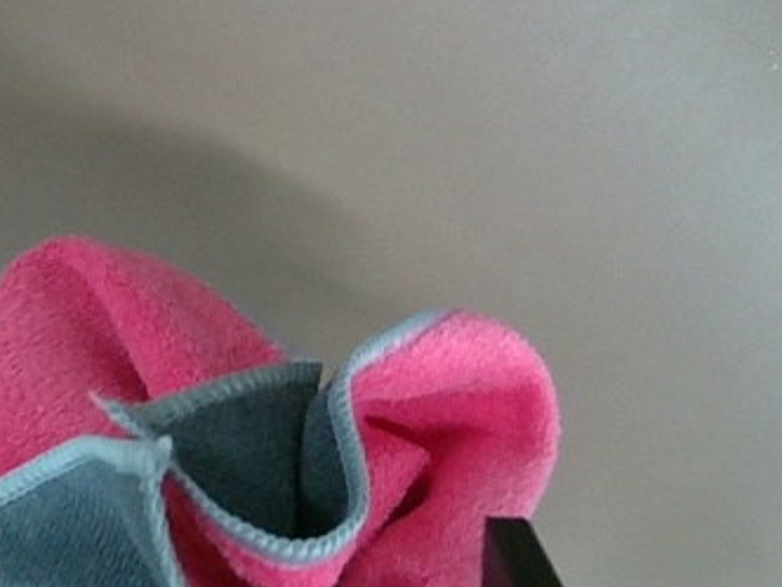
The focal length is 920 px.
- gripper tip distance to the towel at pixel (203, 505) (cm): 1.2
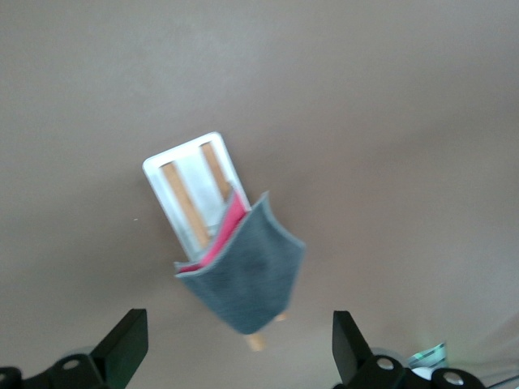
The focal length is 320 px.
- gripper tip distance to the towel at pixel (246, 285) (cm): 18.7
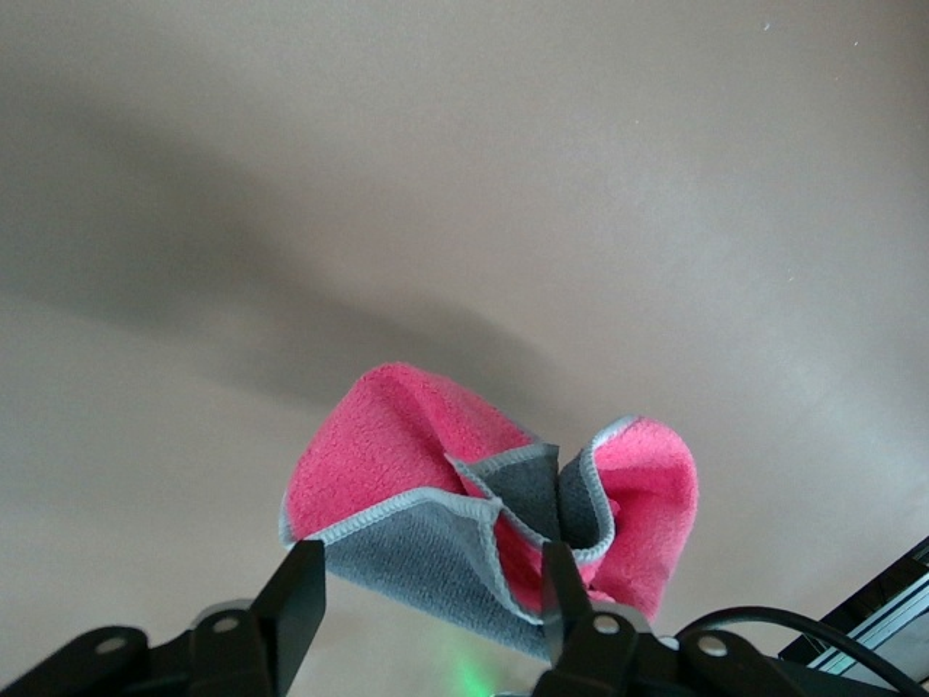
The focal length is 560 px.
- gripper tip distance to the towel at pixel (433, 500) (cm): 2.0
